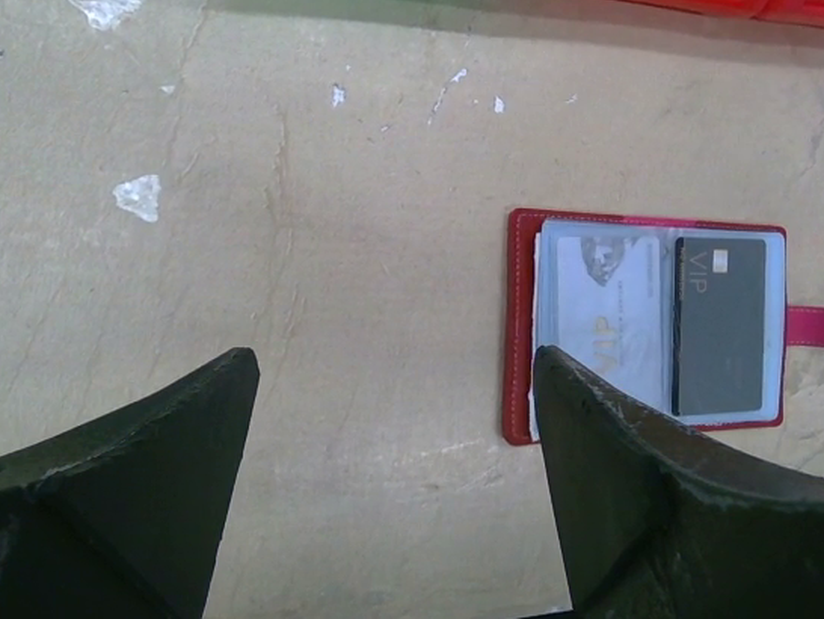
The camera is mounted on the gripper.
As seen in the photo, from the pale printed card at 599,305 the gripper is off to the left.
Side of the gripper the card holder at 645,325 is on (as seen in the image): right
the location of the dark card at 720,325 relative to the pale printed card at 599,305, in camera left/right, up/down, forward/back: 0.065 m right, 0.011 m down and 0.020 m forward
